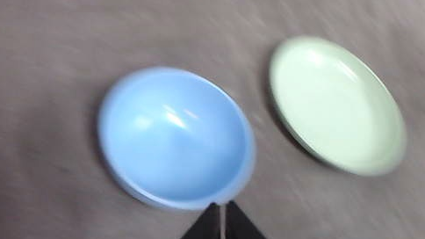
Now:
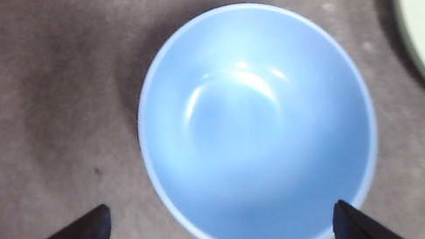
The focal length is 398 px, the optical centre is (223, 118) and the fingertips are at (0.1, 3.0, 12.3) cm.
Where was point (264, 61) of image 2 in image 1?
[184, 107]
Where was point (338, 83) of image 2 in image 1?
[229, 125]
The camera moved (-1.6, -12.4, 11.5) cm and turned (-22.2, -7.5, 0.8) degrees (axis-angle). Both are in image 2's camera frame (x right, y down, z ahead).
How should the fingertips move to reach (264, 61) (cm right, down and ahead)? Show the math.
Same point in image 1: (184, 107)
Lens distortion: small
With the camera's turn undone = (184, 107) rotated by (22.2, 7.5, -0.8) degrees = (234, -57)
Disparity in y = -57 − 61 = -118 px
Pixels from centre = -57 − 118 = -175 px
Depth = (focal length × move down − pixels from centre × move ahead) ÷ disparity = (398 × (-12.4) − (-175) × 11.5) ÷ (-118) = (-4935.2 − (-2012.5)) ÷ (-118) = -2922.7 ÷ (-118) = 24.8 cm
Right of the camera = (x − centre x) × depth ÷ focal length = (264 − 223) × 24.8 ÷ 398 = 2.6 cm
Down from the camera = (y − centre y) × depth ÷ focal length = (61 − 118) × 24.8 ÷ 398 = -3.6 cm
From the fingertips = (right, down, depth) − fingertips = (2.6, -3.6, 24.8) − (0.1, 3.0, 12.3) = (2.5, -6.6, 12.5) cm
Would closing now pinch that exact spot? no
